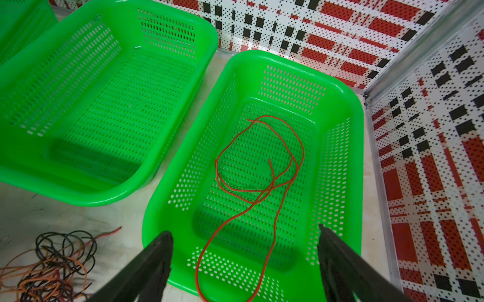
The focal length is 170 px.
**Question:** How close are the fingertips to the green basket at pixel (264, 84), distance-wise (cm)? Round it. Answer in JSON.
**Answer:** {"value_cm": 34}

